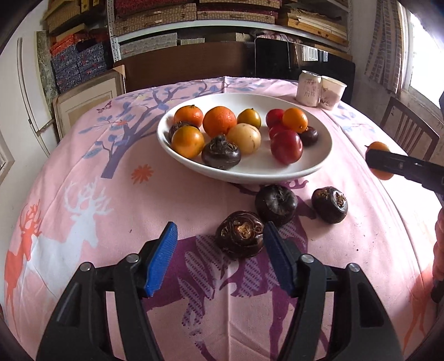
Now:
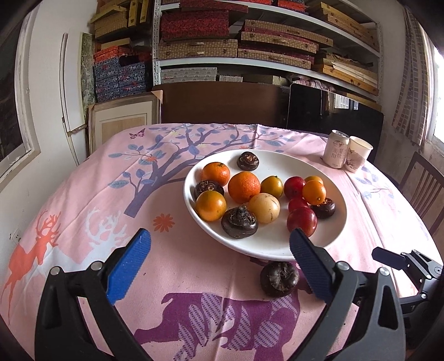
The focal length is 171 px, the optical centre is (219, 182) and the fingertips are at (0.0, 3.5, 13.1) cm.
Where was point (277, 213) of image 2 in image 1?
[259, 141]
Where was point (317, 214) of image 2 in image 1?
[301, 138]
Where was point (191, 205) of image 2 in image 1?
[167, 145]
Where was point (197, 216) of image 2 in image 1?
[175, 153]
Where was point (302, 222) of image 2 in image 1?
[287, 144]
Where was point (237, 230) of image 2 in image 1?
[220, 160]
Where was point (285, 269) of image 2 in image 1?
[280, 192]
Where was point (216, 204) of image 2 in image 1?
[193, 137]
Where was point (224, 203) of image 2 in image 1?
[201, 136]
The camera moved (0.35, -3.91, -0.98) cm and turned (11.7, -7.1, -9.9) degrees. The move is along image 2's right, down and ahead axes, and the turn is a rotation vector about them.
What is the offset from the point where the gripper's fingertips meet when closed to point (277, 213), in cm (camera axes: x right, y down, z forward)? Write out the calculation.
Same point in image 1: (259, 141)
Lens distortion: too large to triangulate
Depth: about 21.2 cm
Right of the camera: about 7.6 cm
Down from the camera: about 4.0 cm
From the fingertips = (right, down, depth) - fingertips = (7.6, 4.0, 21.2) - (0.0, 3.5, 13.1) = (7.6, 0.5, 8.1) cm
Is that point where the fingertips would close? no
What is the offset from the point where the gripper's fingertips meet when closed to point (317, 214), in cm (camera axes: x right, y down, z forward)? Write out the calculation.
Same point in image 1: (301, 138)
Lens distortion: too large to triangulate
Depth: about 22.2 cm
Right of the camera: about 14.5 cm
Down from the camera: about 4.8 cm
From the fingertips = (right, down, depth) - fingertips = (14.5, 4.8, 22.2) - (0.0, 3.5, 13.1) = (14.5, 1.3, 9.1) cm
Is that point where the fingertips would close? no
